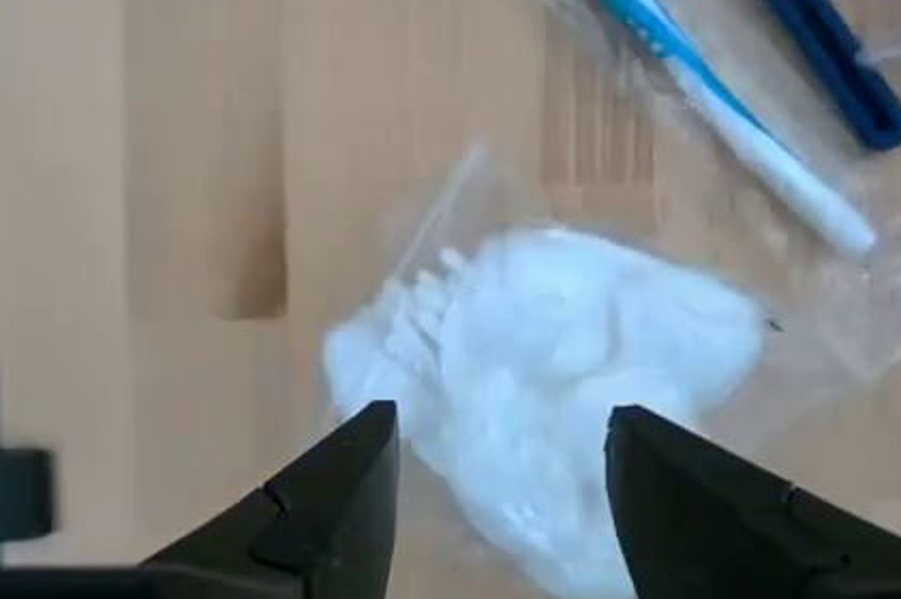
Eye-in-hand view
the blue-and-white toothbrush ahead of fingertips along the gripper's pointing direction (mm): 54
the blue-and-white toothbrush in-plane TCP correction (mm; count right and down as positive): +76, -23
